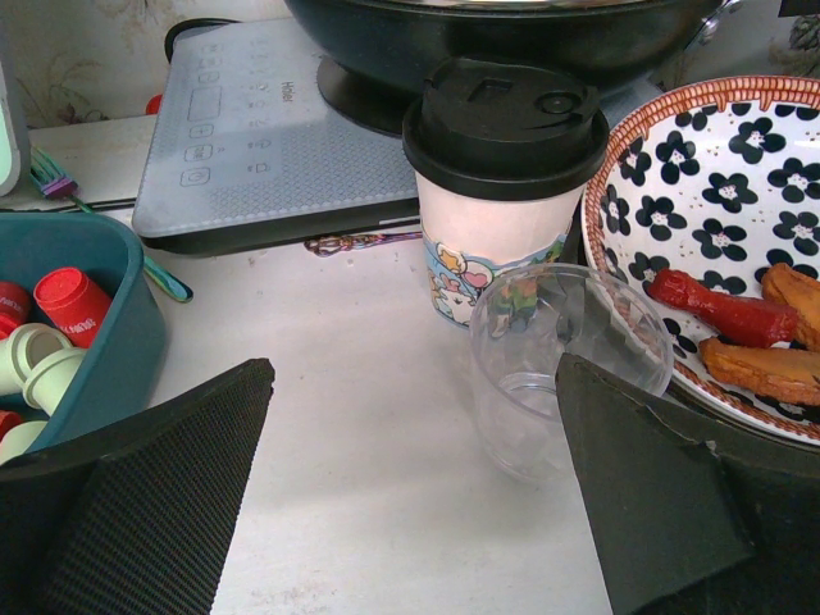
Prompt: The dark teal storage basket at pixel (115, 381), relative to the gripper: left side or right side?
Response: Left.

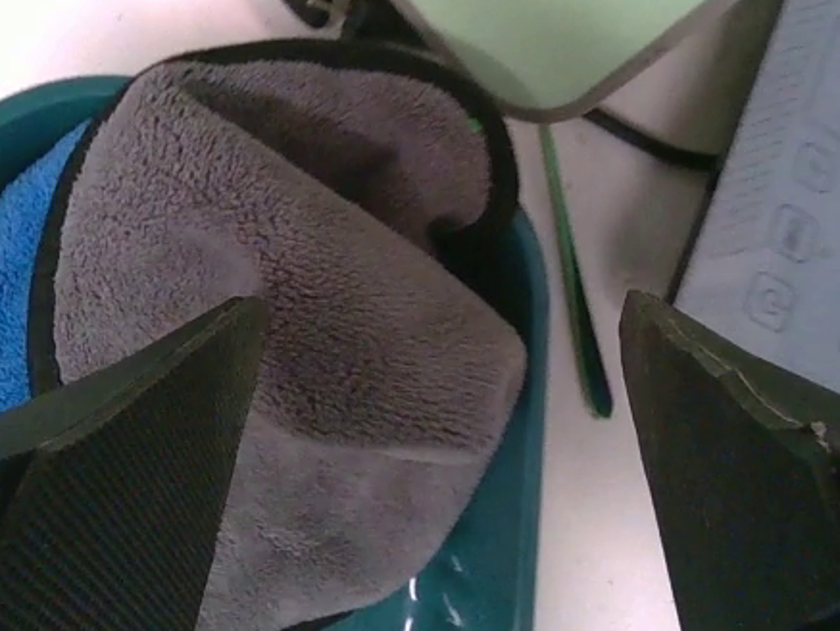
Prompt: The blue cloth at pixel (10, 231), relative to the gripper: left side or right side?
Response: Left.

